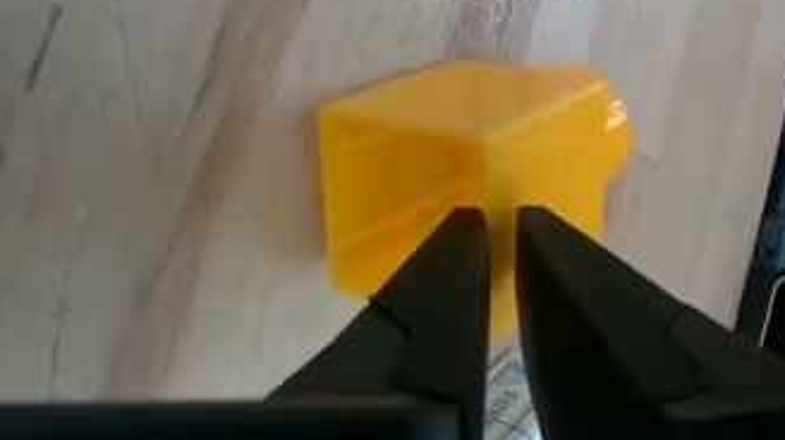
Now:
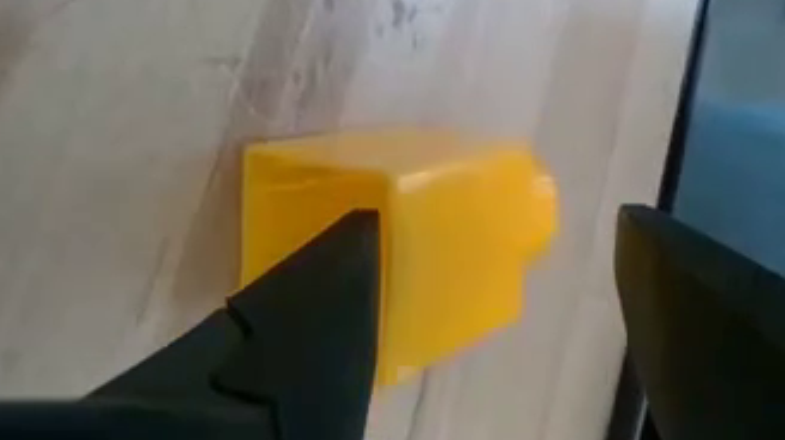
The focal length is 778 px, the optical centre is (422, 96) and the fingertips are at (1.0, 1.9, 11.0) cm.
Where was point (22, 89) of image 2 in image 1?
[316, 14]
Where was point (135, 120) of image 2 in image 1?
[388, 40]
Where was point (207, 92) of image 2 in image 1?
[435, 18]
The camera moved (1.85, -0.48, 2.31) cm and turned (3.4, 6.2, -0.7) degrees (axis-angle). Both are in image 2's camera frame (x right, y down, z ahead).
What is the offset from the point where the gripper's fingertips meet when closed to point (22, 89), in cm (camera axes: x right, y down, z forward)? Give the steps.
In image 1: (316, 14)
Lens distortion: small
With the camera's turn undone = (316, 14) rotated by (-3.4, -6.2, 0.7) degrees = (230, 57)
Disparity in x = 230 - 22 = 208 px
Pixels from centre = 230 - 422 = -192 px
Depth = (focal length * move right - pixels from centre * move ahead) / disparity = (778 * 1.85 - (-192) * 2.31) / 208 = (1439.3 - (-443.52)) / 208 = 1882.82 / 208 = 9.1 cm
Right of the camera = (x - centre x) * depth / focal length = (22 - 422) * 9.1 / 778 = -4.7 cm
Down from the camera = (y - centre y) * depth / focal length = (89 - 96) * 9.1 / 778 = -0.1 cm
Offset = (right, down, depth) - fingertips = (-4.7, -0.1, 9.1) - (1.0, 1.9, 11.0) = (-5.7, -2.0, -1.9) cm
Between the fingers? no
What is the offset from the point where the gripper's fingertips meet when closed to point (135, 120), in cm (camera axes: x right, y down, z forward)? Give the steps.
In image 1: (388, 40)
Lens distortion: small
With the camera's turn undone = (388, 40) rotated by (-3.4, -6.2, 0.7) degrees = (304, 85)
Disparity in x = 304 - 135 = 169 px
Pixels from centre = 304 - 422 = -118 px
Depth = (focal length * move right - pixels from centre * move ahead) / disparity = (778 * 1.85 - (-118) * 2.31) / 169 = (1439.3 - (-272.58)) / 169 = 1711.88 / 169 = 10.1 cm
Right of the camera = (x - centre x) * depth / focal length = (135 - 422) * 10.1 / 778 = -3.7 cm
Down from the camera = (y - centre y) * depth / focal length = (120 - 96) * 10.1 / 778 = 0.3 cm
Offset = (right, down, depth) - fingertips = (-3.7, 0.3, 10.1) - (1.0, 1.9, 11.0) = (-4.7, -1.6, -0.9) cm
Between the fingers? no
